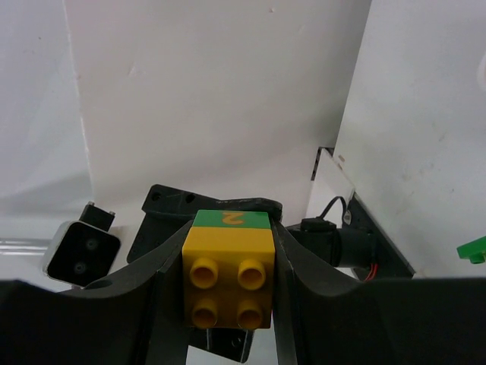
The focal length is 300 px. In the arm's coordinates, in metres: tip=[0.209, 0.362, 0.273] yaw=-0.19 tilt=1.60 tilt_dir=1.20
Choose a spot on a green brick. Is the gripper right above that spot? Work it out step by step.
Green brick: pixel (230, 219)
Spot straight below the gripper: right of the image
Error right in the image ~ 0.019 m (measured parallel to the ground, though from here the point appears left of the landing spot)
Error up in the image ~ -0.017 m
Image right, in the arm's axes = (cos(yaw), sin(yaw)) = (cos(-0.19), sin(-0.19)) = (0.982, -0.189)
Image up, in the arm's axes = (-sin(yaw), cos(yaw)) = (0.189, 0.982)
Move = error right * image right + error up * image up = 0.019 * (0.982, -0.189) + (-0.017) * (0.189, 0.982) = (0.015, -0.020) m
Target = tip + move = (0.209, 0.362) + (0.015, -0.020) = (0.224, 0.342) m
Length of the move = sqrt(0.015**2 + (-0.020)**2) = 0.025 m
Lined up (within 0.02 m)? 0.025 >= 0.02, so no
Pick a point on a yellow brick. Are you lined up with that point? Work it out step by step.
Yellow brick: pixel (228, 271)
Spot straight below the gripper: right of the image
Error right in the image ~ 0.024 m (measured parallel to the ground, though from here the point appears left of the landing spot)
Error up in the image ~ -0.044 m
Image right, in the arm's axes = (cos(yaw), sin(yaw)) = (cos(-0.19), sin(-0.19)) = (0.982, -0.189)
Image up, in the arm's axes = (-sin(yaw), cos(yaw)) = (0.189, 0.982)
Move = error right * image right + error up * image up = 0.024 * (0.982, -0.189) + (-0.044) * (0.189, 0.982) = (0.015, -0.048) m
Target = tip + move = (0.209, 0.362) + (0.015, -0.048) = (0.224, 0.314) m
Length of the move = sqrt(0.015**2 + (-0.048)**2) = 0.050 m
Lined up (within 0.02 m)? 0.050 >= 0.02, so no
